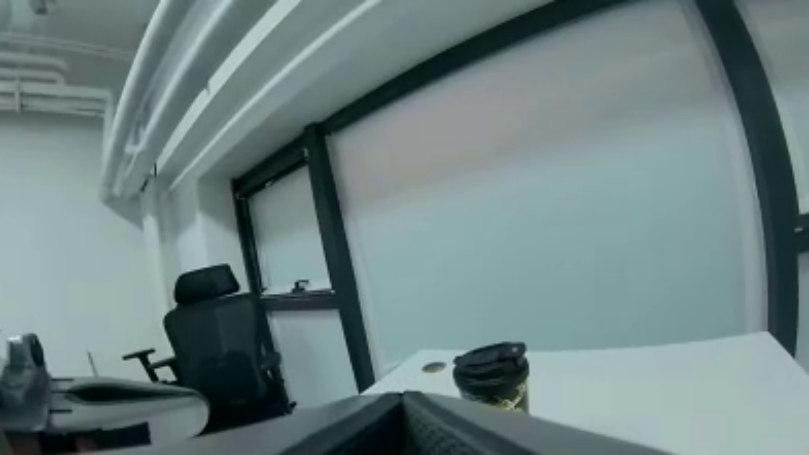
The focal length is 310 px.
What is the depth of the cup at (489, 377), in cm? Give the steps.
Physical size ~ 8.3 cm
Opposite edges: (453, 377), (528, 377)
Size in the image = 528 - 453 = 75 px
Distance = focal length * physical size / size in the image = 310 * 8.3 / 75 = 34.3 cm
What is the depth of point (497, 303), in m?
1.124
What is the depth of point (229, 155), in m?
1.598
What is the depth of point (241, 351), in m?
1.442
